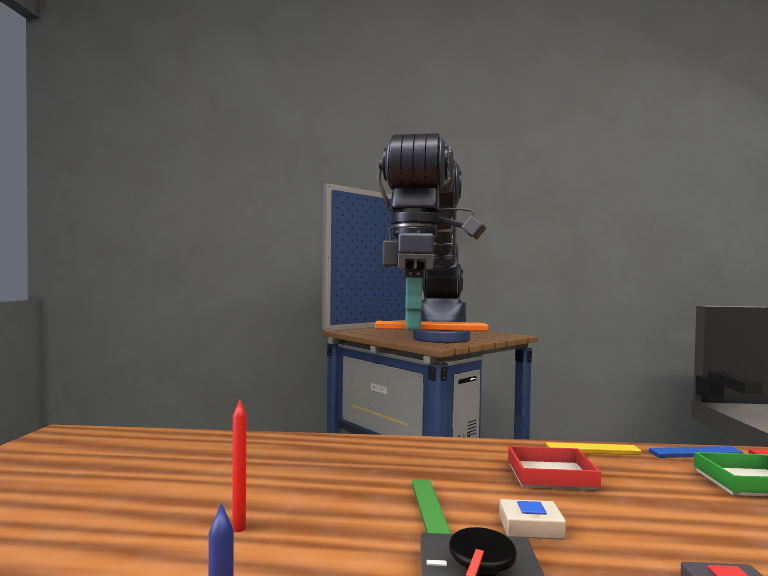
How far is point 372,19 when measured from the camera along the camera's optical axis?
2.450m

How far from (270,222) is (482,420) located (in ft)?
5.114

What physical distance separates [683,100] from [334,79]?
181.0 centimetres

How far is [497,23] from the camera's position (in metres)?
2.416

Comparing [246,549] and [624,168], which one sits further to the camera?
[624,168]

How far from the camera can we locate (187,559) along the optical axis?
505 mm

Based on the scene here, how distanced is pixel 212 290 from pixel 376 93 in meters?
1.381

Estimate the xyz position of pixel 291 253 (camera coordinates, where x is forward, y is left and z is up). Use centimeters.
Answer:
(250.5, 50.0, 18.7)

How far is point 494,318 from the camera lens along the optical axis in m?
2.457

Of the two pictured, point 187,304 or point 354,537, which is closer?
point 354,537

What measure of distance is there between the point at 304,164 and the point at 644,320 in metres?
1.972

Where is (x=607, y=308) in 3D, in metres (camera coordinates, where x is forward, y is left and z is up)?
(2.424, -1.170, -0.107)

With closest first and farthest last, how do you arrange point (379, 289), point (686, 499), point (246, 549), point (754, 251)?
point (246, 549)
point (686, 499)
point (379, 289)
point (754, 251)

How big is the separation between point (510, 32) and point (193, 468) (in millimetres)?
2521

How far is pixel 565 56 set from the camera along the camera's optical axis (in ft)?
7.883

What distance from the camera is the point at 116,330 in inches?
101.07

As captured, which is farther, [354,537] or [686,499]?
[686,499]

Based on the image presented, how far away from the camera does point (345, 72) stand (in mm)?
2464

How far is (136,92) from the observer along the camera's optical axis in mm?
2527

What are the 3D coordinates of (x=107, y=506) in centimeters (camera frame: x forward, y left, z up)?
(61.7, 36.8, -29.1)

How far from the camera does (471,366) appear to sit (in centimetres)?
153.9

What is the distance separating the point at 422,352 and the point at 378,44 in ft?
5.935

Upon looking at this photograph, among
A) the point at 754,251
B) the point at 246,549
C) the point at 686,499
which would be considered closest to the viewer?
the point at 246,549
